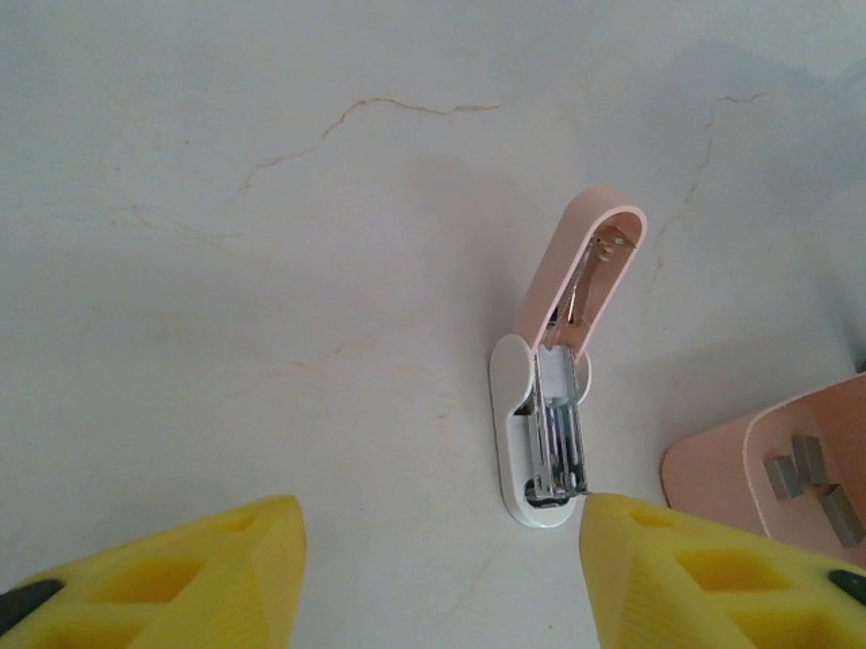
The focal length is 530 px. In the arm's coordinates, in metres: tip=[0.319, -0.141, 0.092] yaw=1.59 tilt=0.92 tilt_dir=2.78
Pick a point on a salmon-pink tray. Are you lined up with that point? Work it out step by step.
Salmon-pink tray: at (717, 467)
Spot straight below the gripper: (329, 529)
Offset right in the image ~ 0.129 m
Offset up in the image ~ 0.020 m
Image right, in the arm's axes = (cos(yaw), sin(yaw)) = (cos(1.59), sin(1.59)) = (-0.019, 1.000)
Image up, in the arm's axes = (-sin(yaw), cos(yaw)) = (-1.000, -0.019)
Move = offset right * image right + offset up * image up = 0.129 * (-0.019, 1.000) + 0.020 * (-1.000, -0.019) = (-0.022, 0.129) m
Goal = tip + move = (0.319, -0.141) + (-0.022, 0.129) = (0.297, -0.012) m
Length of the move = sqrt((-0.022)**2 + 0.129**2) = 0.131 m
Lined up (within 0.02 m)? 0.131 >= 0.02, so no
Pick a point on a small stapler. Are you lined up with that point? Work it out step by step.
Small stapler: at (547, 430)
Spot straight below the gripper: (329, 529)
Offset right in the image ~ 0.068 m
Offset up in the image ~ 0.031 m
Image right, in the arm's axes = (cos(yaw), sin(yaw)) = (cos(1.59), sin(1.59)) = (-0.019, 1.000)
Image up, in the arm's axes = (-sin(yaw), cos(yaw)) = (-1.000, -0.019)
Move = offset right * image right + offset up * image up = 0.068 * (-0.019, 1.000) + 0.031 * (-1.000, -0.019) = (-0.032, 0.067) m
Goal = tip + move = (0.319, -0.141) + (-0.032, 0.067) = (0.287, -0.074) m
Length of the move = sqrt((-0.032)**2 + 0.067**2) = 0.074 m
Lined up (within 0.02 m)? 0.074 >= 0.02, so no
